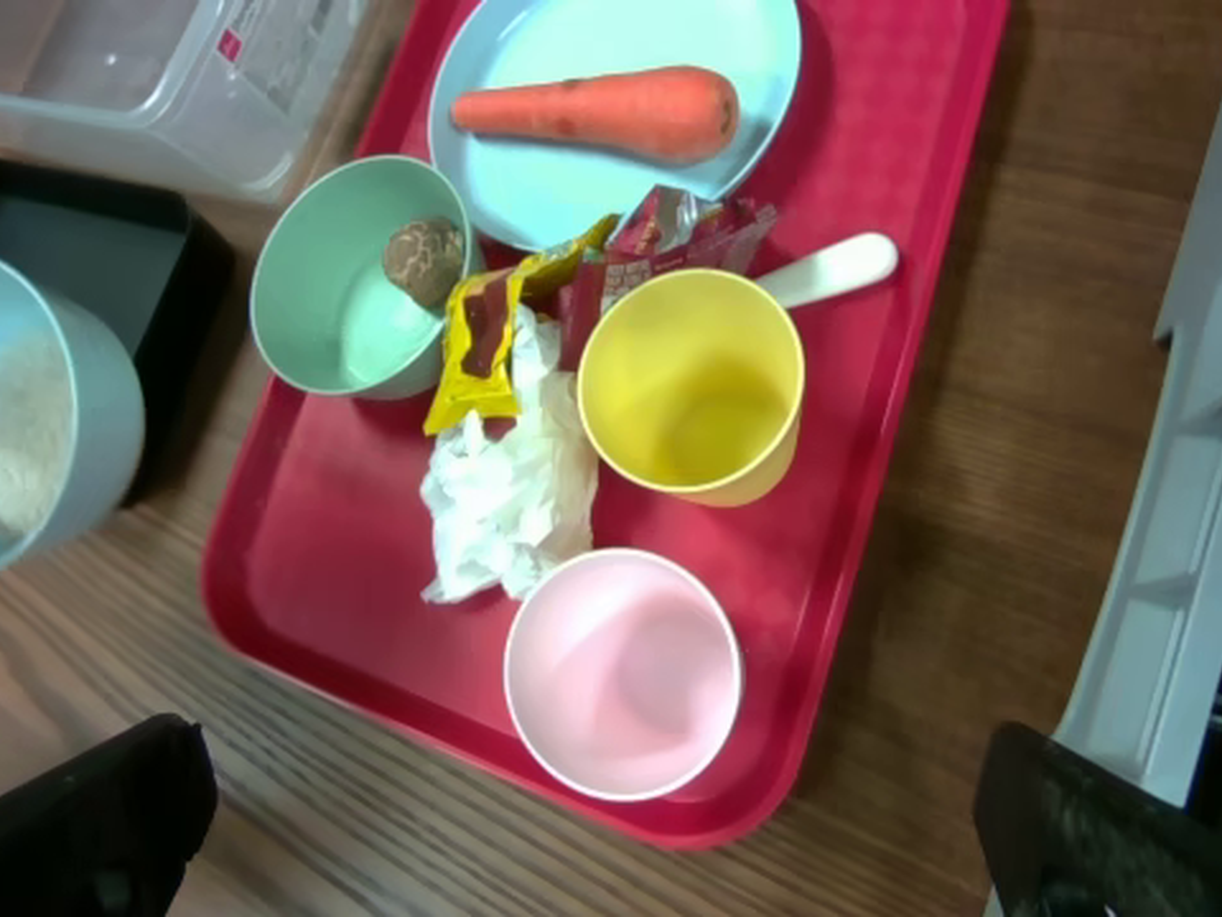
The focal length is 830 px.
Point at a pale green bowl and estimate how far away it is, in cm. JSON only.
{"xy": [347, 340], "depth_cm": 42.9}
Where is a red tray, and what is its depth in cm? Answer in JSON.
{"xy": [319, 561], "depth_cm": 40.3}
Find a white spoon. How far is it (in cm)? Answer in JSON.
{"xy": [856, 263], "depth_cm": 33.8}
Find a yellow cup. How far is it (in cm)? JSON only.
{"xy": [691, 360], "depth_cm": 31.9}
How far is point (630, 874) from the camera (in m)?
0.32
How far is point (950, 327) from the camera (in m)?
0.33
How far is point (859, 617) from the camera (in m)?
0.32
